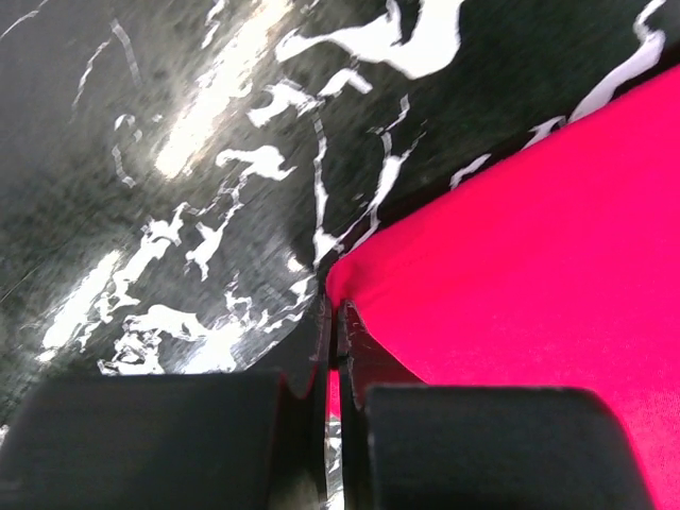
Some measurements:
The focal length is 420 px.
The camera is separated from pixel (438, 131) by 12.4 cm.
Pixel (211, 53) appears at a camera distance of 11.6 cm.
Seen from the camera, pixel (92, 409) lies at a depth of 3.2 cm.
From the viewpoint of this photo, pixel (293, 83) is 11.9 cm away.
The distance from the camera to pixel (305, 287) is 15.3 cm.
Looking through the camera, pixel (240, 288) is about 15.5 cm away.
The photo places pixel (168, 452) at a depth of 3.3 cm.
